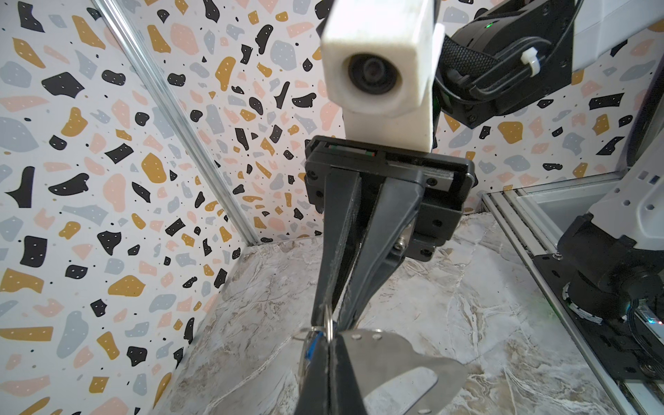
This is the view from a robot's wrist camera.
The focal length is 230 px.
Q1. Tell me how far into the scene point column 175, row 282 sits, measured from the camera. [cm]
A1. Close to 56.4 centimetres.

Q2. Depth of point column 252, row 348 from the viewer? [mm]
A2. Around 490 millimetres.

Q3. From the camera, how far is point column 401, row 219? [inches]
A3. 4.5 inches from the camera.

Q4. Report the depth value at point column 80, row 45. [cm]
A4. Estimated at 45.2 centimetres.

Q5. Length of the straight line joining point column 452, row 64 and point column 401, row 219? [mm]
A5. I get 134 millimetres.

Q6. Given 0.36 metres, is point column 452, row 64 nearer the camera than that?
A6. Yes

